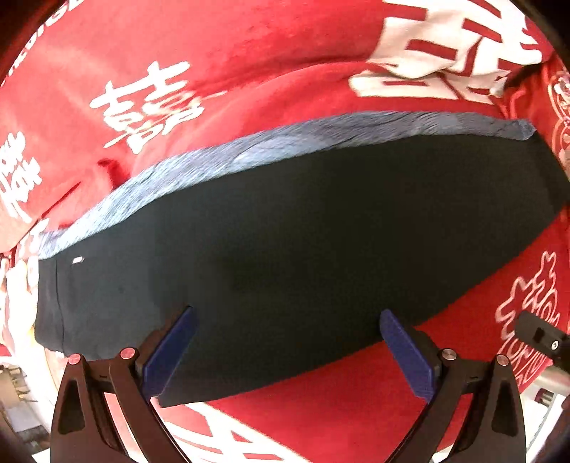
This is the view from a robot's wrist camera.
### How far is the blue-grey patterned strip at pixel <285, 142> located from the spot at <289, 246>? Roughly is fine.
about 8 cm

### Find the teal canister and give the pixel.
no teal canister in this image

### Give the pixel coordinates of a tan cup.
not in view

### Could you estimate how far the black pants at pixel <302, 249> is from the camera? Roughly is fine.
about 16 cm

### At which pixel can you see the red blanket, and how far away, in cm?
<249, 71>, 19 cm

